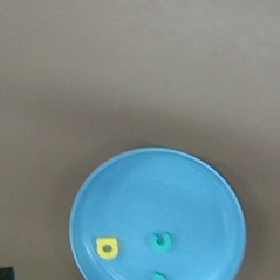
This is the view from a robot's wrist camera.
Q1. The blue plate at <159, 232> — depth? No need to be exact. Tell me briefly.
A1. Depth: 21 inches.

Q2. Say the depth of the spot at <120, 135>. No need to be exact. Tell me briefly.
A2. It's about 21 inches away.

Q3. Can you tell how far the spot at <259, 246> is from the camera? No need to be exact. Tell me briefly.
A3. The spot at <259, 246> sits about 21 inches away.

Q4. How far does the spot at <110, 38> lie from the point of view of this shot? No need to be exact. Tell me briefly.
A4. Depth: 20 inches.

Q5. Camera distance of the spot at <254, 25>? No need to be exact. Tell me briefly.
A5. I'd estimate 19 inches.

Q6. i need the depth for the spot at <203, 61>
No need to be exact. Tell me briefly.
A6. 20 inches.

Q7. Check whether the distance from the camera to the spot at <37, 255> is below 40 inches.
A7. yes

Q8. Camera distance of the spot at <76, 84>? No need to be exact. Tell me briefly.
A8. Estimated at 21 inches.

